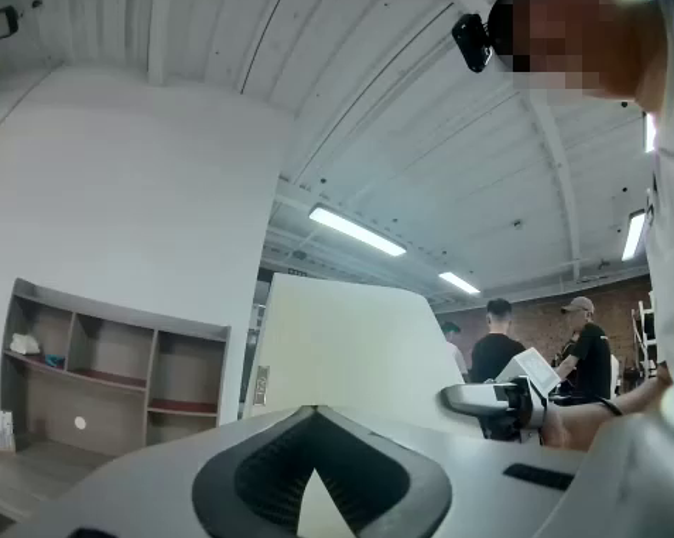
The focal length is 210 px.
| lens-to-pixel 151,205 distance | 743mm |
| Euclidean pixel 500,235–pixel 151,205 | 3520mm |
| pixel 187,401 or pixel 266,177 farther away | pixel 266,177 |
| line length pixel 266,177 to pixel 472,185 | 1929mm |
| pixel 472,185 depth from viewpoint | 1930mm |
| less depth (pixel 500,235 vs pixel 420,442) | pixel 420,442 |
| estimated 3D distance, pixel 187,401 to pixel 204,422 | 112mm |
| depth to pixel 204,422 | 613mm |
